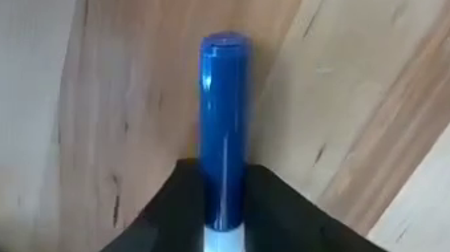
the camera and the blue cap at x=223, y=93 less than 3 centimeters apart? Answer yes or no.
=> No
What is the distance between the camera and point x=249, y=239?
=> 9.2 centimeters
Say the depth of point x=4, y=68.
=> 8.3 centimeters
